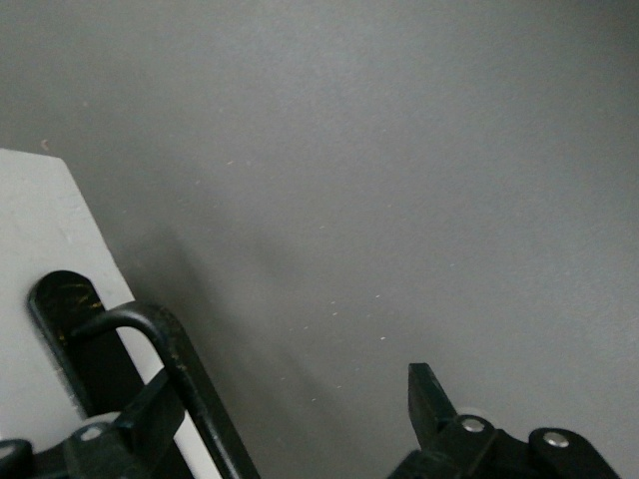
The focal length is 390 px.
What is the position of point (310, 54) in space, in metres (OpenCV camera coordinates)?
(-0.009, -0.134, 0.272)

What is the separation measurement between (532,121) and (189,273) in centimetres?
27.0

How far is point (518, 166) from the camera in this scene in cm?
26.6

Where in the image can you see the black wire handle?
[170,349]

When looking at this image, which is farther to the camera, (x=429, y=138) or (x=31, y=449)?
(x=429, y=138)

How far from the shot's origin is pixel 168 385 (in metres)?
0.137

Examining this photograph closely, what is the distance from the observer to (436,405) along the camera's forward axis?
11.7 centimetres

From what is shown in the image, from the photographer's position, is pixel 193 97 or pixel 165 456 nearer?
pixel 165 456

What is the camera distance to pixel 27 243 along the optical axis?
0.161 metres

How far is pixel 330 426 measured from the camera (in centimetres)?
29.8

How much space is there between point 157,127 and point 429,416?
0.884 feet

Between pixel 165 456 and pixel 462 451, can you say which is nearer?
pixel 462 451

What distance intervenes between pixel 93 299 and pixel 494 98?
0.881ft

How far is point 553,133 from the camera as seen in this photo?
0.859 ft

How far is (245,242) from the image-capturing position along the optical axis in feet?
0.953

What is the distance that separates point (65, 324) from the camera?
15.3 centimetres

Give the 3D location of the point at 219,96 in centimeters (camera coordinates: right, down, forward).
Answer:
(-7.5, -10.8, 28.1)

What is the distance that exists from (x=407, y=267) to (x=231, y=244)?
13.2 cm
